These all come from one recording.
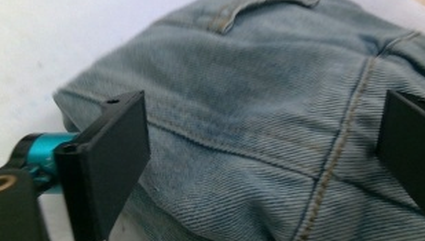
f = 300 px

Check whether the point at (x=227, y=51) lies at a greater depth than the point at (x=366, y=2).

No.

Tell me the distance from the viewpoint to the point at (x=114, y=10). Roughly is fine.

8 inches, roughly.

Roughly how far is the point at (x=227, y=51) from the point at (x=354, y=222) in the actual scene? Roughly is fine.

I get 3 inches.

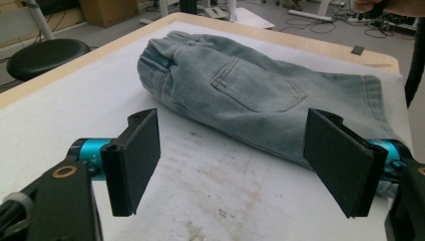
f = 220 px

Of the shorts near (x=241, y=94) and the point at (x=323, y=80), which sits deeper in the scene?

the point at (x=323, y=80)

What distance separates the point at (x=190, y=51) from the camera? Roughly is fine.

11 inches from the camera.

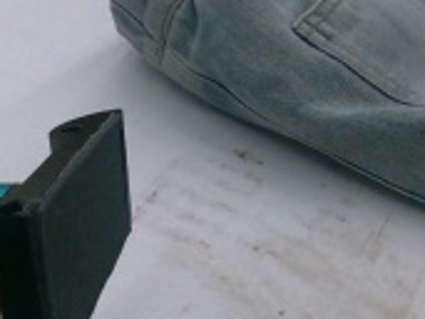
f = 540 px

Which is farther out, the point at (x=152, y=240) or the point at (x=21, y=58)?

The point at (x=21, y=58), it's more distant.

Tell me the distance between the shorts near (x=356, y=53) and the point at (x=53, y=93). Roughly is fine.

I get 7 inches.

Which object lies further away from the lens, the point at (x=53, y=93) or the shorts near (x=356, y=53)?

I'd go with the point at (x=53, y=93).

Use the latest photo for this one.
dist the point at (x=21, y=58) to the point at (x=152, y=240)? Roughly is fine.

About 6 inches.

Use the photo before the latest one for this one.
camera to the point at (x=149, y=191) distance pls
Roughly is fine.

Looks like 9 inches.

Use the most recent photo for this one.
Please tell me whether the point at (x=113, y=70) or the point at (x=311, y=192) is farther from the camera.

The point at (x=113, y=70).

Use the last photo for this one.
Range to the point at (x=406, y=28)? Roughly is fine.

The point at (x=406, y=28) sits about 10 inches away.

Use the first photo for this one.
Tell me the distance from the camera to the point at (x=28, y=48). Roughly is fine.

That's 7 inches.

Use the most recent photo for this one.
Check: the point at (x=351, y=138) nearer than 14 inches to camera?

Yes.

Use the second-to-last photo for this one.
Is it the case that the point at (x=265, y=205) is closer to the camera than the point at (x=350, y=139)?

No.

